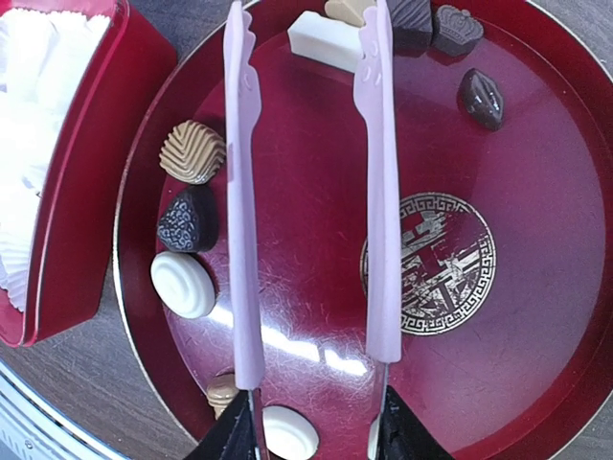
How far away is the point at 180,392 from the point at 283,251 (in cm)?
9.5

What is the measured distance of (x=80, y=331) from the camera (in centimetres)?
16.9

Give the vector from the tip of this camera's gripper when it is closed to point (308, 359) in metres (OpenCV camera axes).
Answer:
(-0.003, 0.012, 0.063)

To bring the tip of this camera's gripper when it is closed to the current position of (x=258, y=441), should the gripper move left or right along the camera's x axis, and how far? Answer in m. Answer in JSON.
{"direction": "left", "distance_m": 0.018}

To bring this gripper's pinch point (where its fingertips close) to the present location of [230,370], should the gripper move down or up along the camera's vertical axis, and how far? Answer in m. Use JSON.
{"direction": "down", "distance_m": 0.022}

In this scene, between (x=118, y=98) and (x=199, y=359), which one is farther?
(x=199, y=359)

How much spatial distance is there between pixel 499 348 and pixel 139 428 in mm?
231

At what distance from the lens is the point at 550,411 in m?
0.146

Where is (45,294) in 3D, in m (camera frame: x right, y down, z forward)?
(-0.127, 0.032, 0.117)

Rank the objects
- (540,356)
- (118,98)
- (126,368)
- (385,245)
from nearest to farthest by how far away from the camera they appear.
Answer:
(385,245)
(118,98)
(540,356)
(126,368)

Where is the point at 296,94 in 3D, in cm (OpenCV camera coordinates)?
(-0.7, -6.5, 14.9)

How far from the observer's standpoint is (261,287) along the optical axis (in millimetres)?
155

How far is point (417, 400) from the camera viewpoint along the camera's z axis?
0.153m

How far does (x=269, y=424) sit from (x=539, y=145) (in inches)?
8.13

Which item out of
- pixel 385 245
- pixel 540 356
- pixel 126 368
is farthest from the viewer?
pixel 126 368

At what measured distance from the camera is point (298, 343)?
0.509 feet

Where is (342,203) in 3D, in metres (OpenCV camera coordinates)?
(0.014, -0.011, 0.151)

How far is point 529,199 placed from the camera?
0.472 feet

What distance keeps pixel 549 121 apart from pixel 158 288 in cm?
22.5

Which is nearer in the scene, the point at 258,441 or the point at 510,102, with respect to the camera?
the point at 258,441

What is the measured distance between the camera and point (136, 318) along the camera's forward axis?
0.462 ft

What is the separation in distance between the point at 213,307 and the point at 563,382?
218mm

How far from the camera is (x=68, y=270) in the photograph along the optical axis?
130 millimetres

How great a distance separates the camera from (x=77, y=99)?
10.1 cm

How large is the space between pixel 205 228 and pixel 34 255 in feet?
0.272

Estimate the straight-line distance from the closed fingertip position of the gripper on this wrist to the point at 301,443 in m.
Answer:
0.080

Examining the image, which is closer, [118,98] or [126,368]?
[118,98]
